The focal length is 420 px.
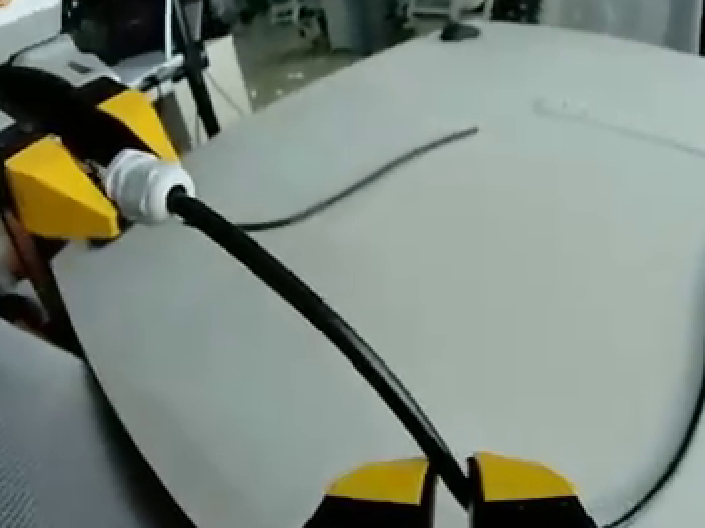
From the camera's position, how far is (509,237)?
32.7 centimetres

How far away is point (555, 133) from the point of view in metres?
0.446

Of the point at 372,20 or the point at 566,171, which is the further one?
the point at 372,20

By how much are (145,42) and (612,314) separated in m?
0.769

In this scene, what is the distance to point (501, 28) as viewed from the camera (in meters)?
0.944

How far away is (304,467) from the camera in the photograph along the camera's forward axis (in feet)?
0.728

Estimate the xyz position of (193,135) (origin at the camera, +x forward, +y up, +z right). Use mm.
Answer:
(1833, 588, -774)

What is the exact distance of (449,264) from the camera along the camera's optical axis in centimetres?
31.9

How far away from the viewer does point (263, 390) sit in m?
0.270

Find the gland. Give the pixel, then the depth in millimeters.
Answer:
[145, 189], 114 millimeters

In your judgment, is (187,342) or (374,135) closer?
(187,342)

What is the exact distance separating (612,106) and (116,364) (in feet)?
2.222

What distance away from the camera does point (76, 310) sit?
0.389 m

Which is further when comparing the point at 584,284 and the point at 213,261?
the point at 213,261

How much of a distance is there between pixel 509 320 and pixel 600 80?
0.558 m

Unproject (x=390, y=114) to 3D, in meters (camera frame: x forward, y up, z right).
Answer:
(0.575, 0.215, 0.049)

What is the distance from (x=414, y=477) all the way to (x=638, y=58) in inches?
36.92

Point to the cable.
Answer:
[310, 308]

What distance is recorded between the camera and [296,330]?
0.304 m
